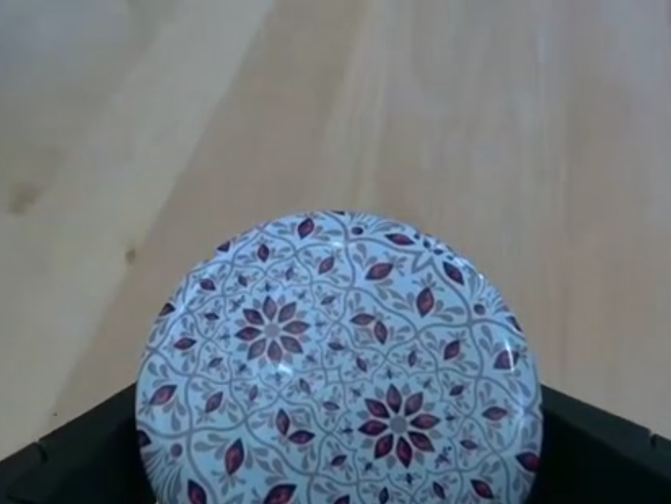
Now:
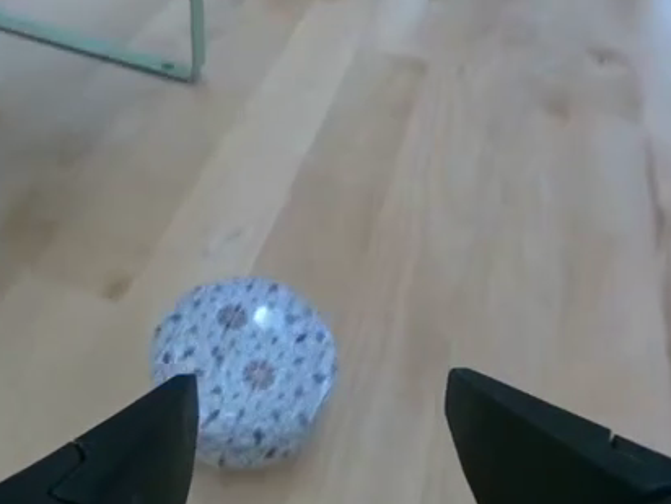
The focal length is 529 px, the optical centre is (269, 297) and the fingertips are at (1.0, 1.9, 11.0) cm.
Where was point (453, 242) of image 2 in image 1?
[424, 113]
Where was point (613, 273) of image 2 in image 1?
[631, 131]
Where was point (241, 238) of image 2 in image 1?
[171, 139]
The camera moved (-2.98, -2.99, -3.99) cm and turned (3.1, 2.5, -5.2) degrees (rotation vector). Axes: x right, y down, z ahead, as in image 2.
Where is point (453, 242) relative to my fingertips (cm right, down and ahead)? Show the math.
In image 1: (424, 113)
Lens distortion: small
Without the rotation = (424, 113) rotated by (-3.1, -2.5, 5.2) degrees = (411, 160)
Shift in y = 160 - 242 = -82 px
Pixels from centre = 160 - 297 = -137 px
Depth = (focal length * move down - pixels from centre * move ahead) / shift = (529 * (-2.99) - (-137) * (-3.99)) / (-82) = (-1581.71 - 546.63) / (-82) = -2128.34 / (-82) = 26.0 cm
Right of the camera = (x - centre x) * depth / focal length = (453 - 269) * 26.0 / 529 = 9.0 cm
Down from the camera = (y - centre y) * depth / focal length = (242 - 297) * 26.0 / 529 = -2.7 cm
From the fingertips = (right, down, depth) - fingertips = (9.0, -2.7, 26.0) - (1.0, 1.9, 11.0) = (8.0, -4.6, 15.0) cm
Between the fingers? no
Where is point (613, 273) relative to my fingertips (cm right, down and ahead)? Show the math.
In image 1: (631, 131)
Lens distortion: small
Without the rotation = (631, 131) rotated by (-3.1, -2.5, 5.2) degrees = (605, 197)
Shift in y = 197 - 273 = -76 px
Pixels from centre = 197 - 297 = -100 px
Depth = (focal length * move down - pixels from centre * move ahead) / shift = (529 * (-2.99) - (-100) * (-3.99)) / (-76) = (-1581.71 - 399) / (-76) = -1980.71 / (-76) = 26.1 cm
Right of the camera = (x - centre x) * depth / focal length = (613 - 269) * 26.1 / 529 = 17.0 cm
Down from the camera = (y - centre y) * depth / focal length = (273 - 297) * 26.1 / 529 = -1.2 cm
From the fingertips = (right, down, depth) - fingertips = (17.0, -1.2, 26.1) - (1.0, 1.9, 11.0) = (16.0, -3.1, 15.1) cm
Between the fingers? no
